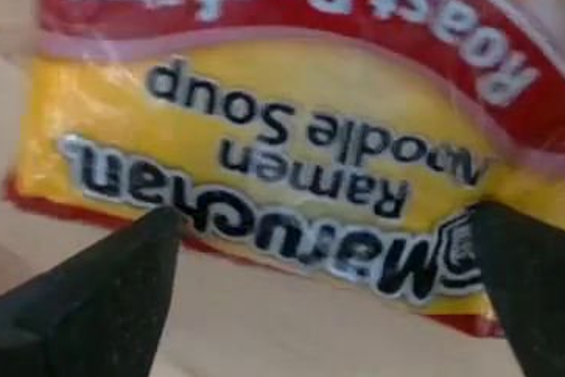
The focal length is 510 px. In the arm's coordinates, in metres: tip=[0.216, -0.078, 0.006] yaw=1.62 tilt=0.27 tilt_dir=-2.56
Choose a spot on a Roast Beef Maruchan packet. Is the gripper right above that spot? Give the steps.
Roast Beef Maruchan packet: at (358, 100)
Going straight down, the gripper lands at: (332, 231)
Gap right in the picture ≈ 0.005 m
Gap up in the picture ≈ 0.028 m
Picture right, in the arm's axes = (cos(yaw), sin(yaw)) = (cos(1.62), sin(1.62)) = (-0.049, 0.999)
Picture up, in the arm's axes = (-sin(yaw), cos(yaw)) = (-0.999, -0.049)
Move = gap right · picture right + gap up · picture up = 0.005 · (-0.049, 0.999) + 0.028 · (-0.999, -0.049) = (-0.028, 0.004) m
New position = tip + move = (0.216, -0.078) + (-0.028, 0.004) = (0.188, -0.074) m
Length of the move = √((-0.028)² + 0.004²) = 0.028 m
Lined up (within 0.02 m)? 0.028 ≥ 0.02, so no
